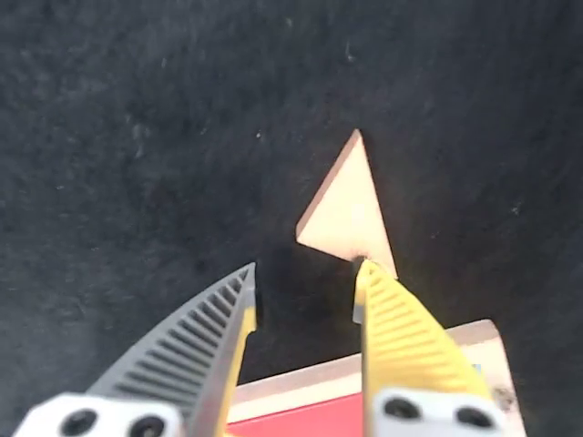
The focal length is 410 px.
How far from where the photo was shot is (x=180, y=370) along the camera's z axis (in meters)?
0.09

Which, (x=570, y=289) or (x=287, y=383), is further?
(x=287, y=383)

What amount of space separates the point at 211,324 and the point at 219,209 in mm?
35

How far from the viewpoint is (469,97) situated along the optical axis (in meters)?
0.10

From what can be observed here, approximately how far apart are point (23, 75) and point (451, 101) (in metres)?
0.11

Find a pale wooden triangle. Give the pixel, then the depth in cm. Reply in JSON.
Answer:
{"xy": [347, 209], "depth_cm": 11.9}

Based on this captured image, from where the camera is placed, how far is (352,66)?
10.2cm

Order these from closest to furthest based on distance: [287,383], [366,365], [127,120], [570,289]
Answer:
[366,365]
[127,120]
[570,289]
[287,383]

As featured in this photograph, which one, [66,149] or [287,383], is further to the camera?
[287,383]

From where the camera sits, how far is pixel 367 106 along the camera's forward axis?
0.11 meters

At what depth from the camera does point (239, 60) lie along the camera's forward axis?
102 millimetres

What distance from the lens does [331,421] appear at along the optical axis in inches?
6.41

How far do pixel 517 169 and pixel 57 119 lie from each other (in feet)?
0.41

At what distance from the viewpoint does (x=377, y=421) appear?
7.1 centimetres

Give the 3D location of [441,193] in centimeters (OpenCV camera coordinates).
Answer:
(4.5, -0.6, 11.7)

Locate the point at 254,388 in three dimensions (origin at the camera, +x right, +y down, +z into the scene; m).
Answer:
(-0.010, 0.067, 0.159)

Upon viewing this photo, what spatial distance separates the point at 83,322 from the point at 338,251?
0.09 meters

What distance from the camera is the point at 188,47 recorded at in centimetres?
10.1
